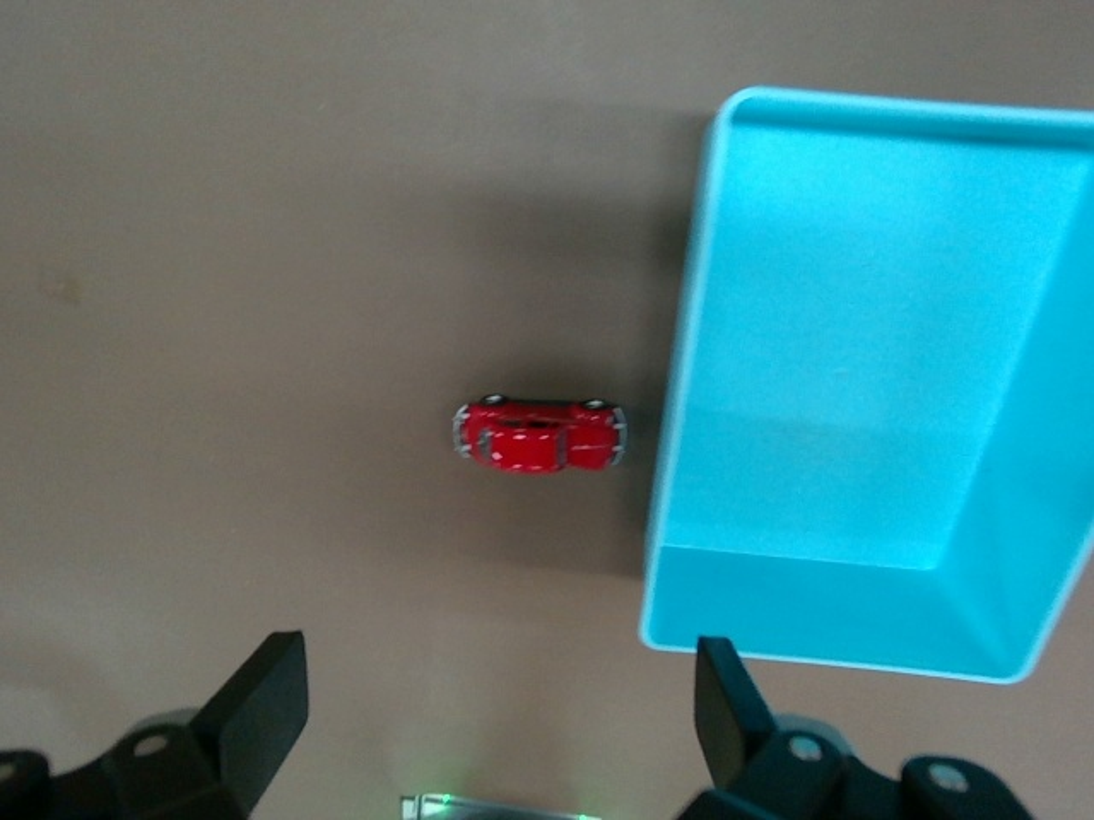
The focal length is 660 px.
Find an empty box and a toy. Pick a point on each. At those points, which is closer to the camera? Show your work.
Empty box: at (853, 515), depth ≈ 46.7 cm
Toy: at (539, 438), depth ≈ 42.3 cm
Compare the depths: 42.3 < 46.7
Closer to the camera: toy
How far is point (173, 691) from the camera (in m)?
0.586
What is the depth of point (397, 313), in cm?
43.7
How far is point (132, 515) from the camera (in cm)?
51.5
